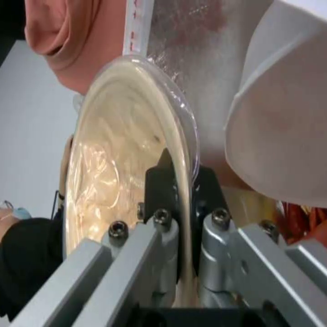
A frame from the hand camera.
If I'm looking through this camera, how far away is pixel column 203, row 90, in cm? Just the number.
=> 33.2
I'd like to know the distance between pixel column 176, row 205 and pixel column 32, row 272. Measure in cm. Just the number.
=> 76.9
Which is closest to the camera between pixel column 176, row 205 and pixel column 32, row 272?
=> pixel column 176, row 205
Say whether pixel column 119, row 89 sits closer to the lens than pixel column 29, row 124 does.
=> Yes
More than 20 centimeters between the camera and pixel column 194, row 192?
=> No
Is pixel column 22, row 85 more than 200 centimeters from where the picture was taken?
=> Yes
